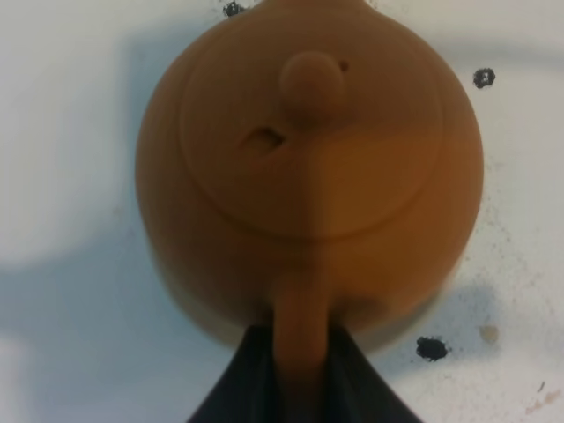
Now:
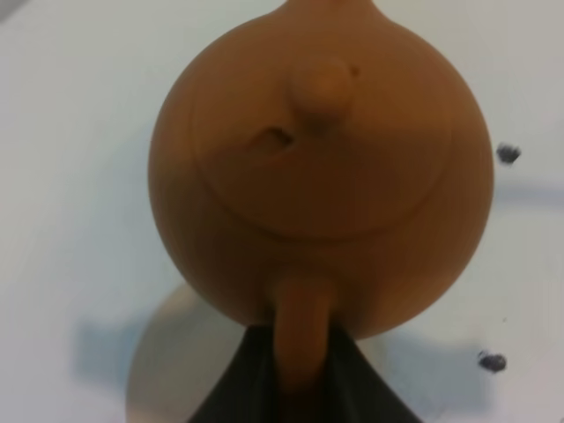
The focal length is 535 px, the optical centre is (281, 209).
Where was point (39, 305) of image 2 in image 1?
[26, 56]
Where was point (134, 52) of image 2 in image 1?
out of view
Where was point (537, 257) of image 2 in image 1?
out of view
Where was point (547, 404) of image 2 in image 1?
out of view
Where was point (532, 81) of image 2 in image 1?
out of view
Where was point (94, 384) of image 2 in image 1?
[94, 171]
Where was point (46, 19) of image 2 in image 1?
out of view
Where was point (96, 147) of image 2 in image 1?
out of view
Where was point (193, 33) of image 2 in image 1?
out of view
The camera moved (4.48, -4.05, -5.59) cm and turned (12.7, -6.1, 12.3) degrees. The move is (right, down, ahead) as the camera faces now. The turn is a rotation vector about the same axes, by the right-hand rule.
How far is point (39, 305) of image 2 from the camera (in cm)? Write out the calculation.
Same point in image 1: (26, 56)
Lens distortion: small
Corrected for the turn = (26, 56) rotated by (-12.7, 6.1, -12.3) degrees = (86, 229)
Disparity in y = 229 − 305 = -76 px
Pixels from centre = 229 − 209 = 20 px
Depth = (focal length × move down − pixels from centre × move ahead) ÷ disparity = (535 × (-4.05) − 20 × (-5.59)) ÷ (-76) = (-2166.75 − (-111.8)) ÷ (-76) = -2054.95 ÷ (-76) = 27.0 cm
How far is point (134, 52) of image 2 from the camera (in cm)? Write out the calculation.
Same point in image 1: out of view, so can't triangulate
Depth ≈ 31.3 cm
